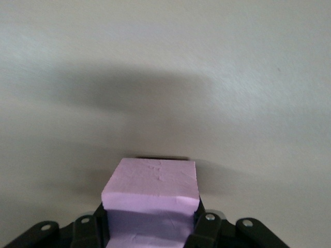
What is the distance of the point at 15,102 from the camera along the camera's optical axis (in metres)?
0.183

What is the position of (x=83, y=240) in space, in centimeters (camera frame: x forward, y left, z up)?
(8.9, 3.7, -5.2)

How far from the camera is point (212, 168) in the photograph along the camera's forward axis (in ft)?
0.601

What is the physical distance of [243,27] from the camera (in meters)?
0.159

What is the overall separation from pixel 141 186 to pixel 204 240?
0.056 metres

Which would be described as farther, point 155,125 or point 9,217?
point 9,217

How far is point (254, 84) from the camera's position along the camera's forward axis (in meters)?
0.167

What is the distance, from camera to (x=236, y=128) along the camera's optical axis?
17.5 centimetres

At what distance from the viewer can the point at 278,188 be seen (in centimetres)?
18.3

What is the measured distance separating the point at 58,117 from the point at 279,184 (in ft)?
0.696

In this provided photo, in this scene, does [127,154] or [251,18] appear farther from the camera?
[127,154]

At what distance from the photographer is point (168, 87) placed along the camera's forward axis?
17.2cm

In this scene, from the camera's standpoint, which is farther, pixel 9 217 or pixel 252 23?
pixel 9 217

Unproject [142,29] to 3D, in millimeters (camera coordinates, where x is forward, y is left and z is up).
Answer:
(164, 20, 79)

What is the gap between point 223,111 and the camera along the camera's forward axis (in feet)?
0.568

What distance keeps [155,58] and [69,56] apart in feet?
0.248

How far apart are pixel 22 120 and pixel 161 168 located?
140 millimetres

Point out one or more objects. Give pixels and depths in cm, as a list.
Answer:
- pink block [151,192]: 12.5 cm
